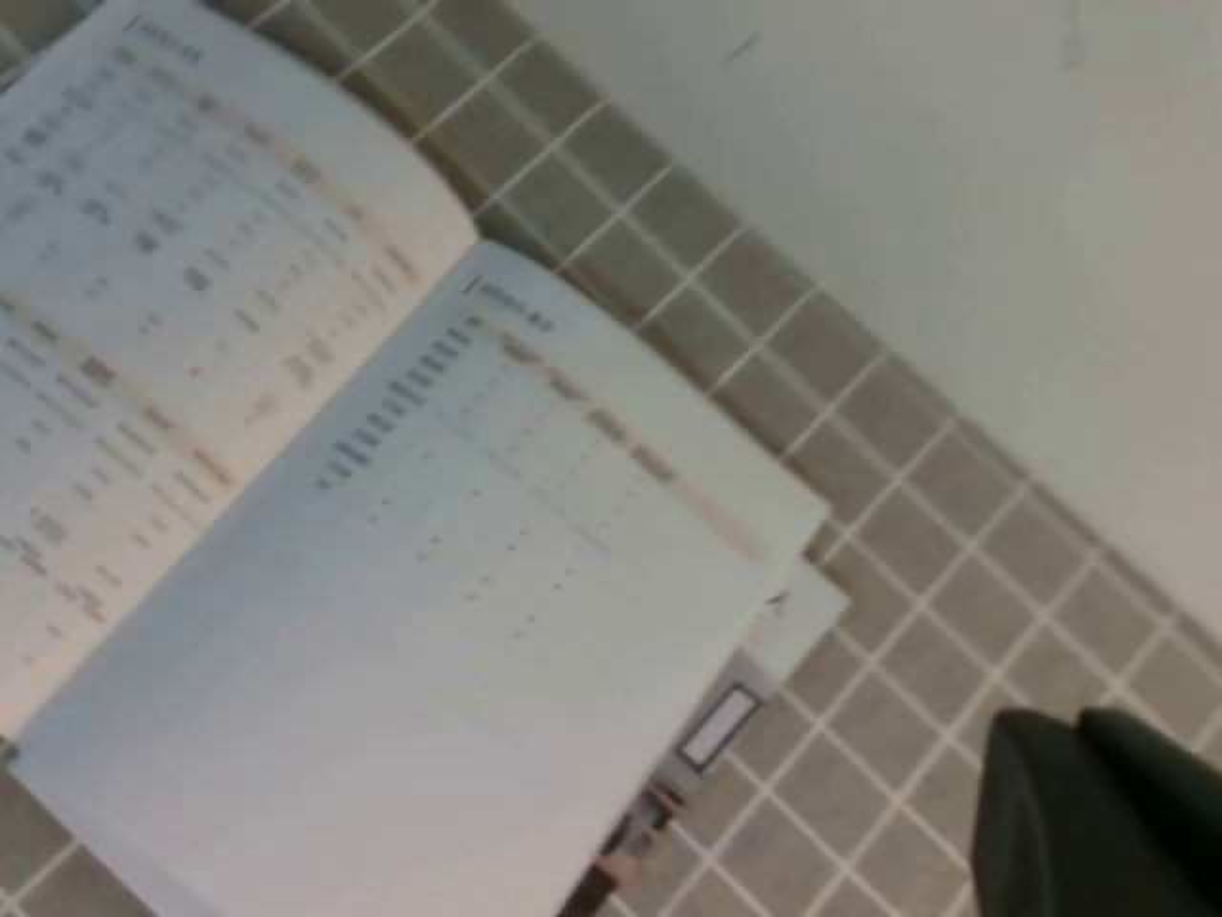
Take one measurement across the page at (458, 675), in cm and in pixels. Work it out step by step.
Actual span ≈ 19.9 cm
Opposite edges: (257, 487), (612, 820)
Apparent span = √((612 − 257)² + (820 − 487)²) = 487 px
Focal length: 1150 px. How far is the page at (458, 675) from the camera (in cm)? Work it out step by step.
Depth = focal length × actual span / apparent span = 1150 × 19.9 / 487 = 47.0 cm
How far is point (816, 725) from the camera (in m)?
0.509
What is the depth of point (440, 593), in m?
0.481
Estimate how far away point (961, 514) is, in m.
0.544
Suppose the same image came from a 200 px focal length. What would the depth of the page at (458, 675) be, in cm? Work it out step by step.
Depth = focal length × actual span / apparent span = 200 × 19.9 / 487 = 8.2 cm
